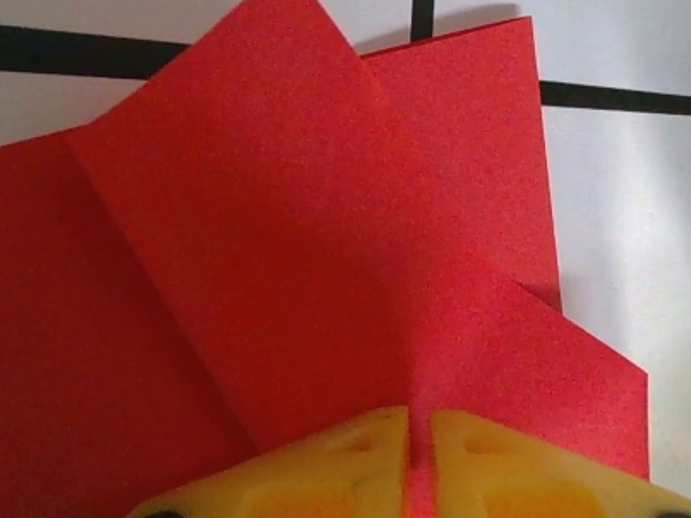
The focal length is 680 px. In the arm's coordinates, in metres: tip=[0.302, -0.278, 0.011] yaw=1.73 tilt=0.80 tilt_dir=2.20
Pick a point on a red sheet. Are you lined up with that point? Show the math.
Red sheet: pixel (59, 374)
Going straight down, the gripper lands at: (399, 433)
Gap right in the picture: about -0.044 m
Gap up in the picture: about 0.021 m
Picture right, in the arm's axes = (cos(yaw), sin(yaw)) = (cos(1.73), sin(1.73)) = (-0.159, 0.987)
Picture up, in the arm's axes = (-sin(yaw), cos(yaw)) = (-0.987, -0.159)
Move = gap right * picture right + gap up * picture up = -0.044 * (-0.159, 0.987) + 0.021 * (-0.987, -0.159) = (-0.014, -0.047) m
Target = tip + move = (0.302, -0.278) + (-0.014, -0.047) = (0.288, -0.325) m
Length of the move = sqrt((-0.014)^2 + (-0.047)^2) = 0.049 m
Lined up (within 0.02 m)? 0.049 >= 0.02, so no
